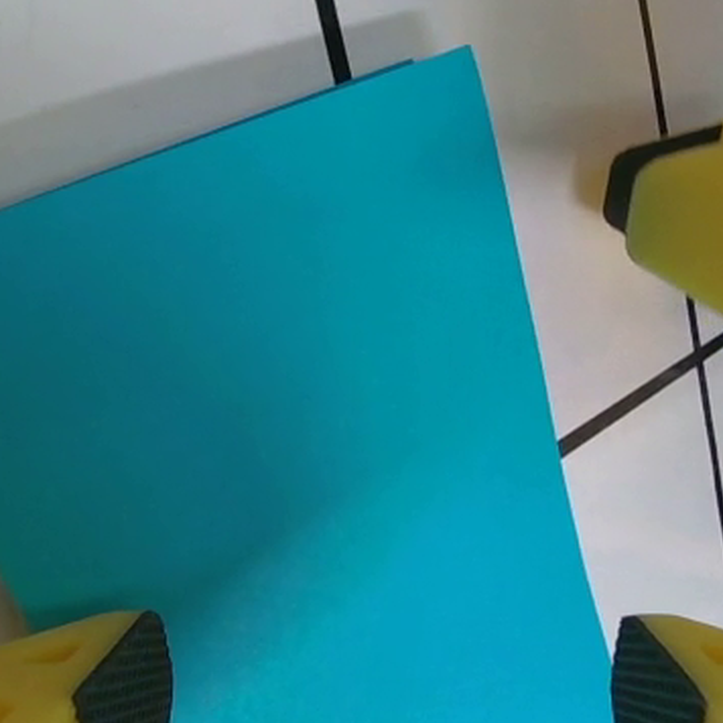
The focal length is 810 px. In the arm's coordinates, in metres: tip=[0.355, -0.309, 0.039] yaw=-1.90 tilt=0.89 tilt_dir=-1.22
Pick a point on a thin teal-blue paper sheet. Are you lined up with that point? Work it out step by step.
Thin teal-blue paper sheet: pixel (218, 384)
Going straight down, the gripper lands at: (258, 607)
Offset right in the image ≈ -0.008 m
Offset up in the image ≈ 0.031 m
Image right, in the arm's axes = (cos(yaw), sin(yaw)) = (cos(-1.90), sin(-1.90)) = (-0.323, -0.946)
Image up, in the arm's axes = (-sin(yaw), cos(yaw)) = (0.946, -0.323)
Move = offset right · image right + offset up · image up = -0.008 · (-0.323, -0.946) + 0.031 · (0.946, -0.323) = (0.032, -0.002) m
Target = tip + move = (0.355, -0.309) + (0.032, -0.002) = (0.387, -0.311) m
Length of the move = √(0.032² + (-0.002)²) = 0.032 m
Lined up (within 0.02 m)? 0.032 ≥ 0.02, so no
